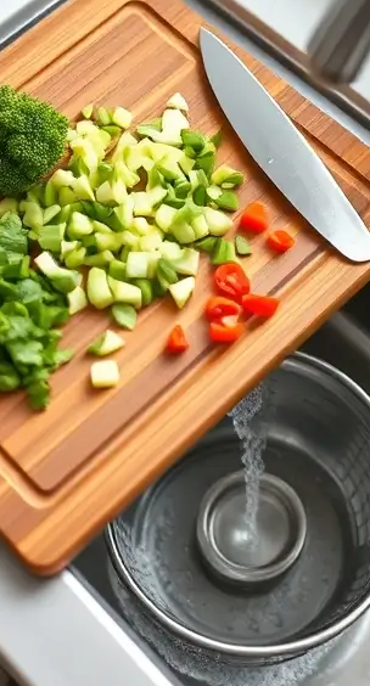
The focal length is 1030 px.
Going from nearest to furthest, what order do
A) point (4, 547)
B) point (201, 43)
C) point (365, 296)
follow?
point (4, 547), point (201, 43), point (365, 296)

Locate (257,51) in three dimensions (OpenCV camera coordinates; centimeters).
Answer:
(7, -27, 95)

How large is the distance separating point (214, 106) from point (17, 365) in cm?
29

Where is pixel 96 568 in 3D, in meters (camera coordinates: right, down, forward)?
(-0.08, 0.21, 0.98)

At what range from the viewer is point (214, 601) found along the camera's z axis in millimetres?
1020

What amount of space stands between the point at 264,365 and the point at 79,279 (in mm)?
161

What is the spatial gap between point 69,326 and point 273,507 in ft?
1.22

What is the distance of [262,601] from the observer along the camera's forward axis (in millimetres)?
1023

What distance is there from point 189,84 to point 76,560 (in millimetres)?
450

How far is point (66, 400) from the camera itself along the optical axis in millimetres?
773

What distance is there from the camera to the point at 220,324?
794 mm

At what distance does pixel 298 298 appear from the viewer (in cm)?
81

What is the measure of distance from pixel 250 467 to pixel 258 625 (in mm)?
154

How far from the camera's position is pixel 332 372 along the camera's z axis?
0.99 m

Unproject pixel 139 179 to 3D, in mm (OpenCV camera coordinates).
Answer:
(-38, -136, 853)

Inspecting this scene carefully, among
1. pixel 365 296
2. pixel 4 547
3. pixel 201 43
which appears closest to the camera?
pixel 4 547

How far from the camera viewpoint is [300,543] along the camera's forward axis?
104 centimetres

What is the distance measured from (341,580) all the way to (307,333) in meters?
0.32

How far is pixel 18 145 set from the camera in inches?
30.8

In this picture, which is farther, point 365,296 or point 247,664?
point 365,296

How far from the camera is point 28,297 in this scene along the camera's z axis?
788 mm

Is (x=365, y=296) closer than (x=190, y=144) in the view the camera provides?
No

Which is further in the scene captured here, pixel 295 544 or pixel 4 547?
pixel 295 544
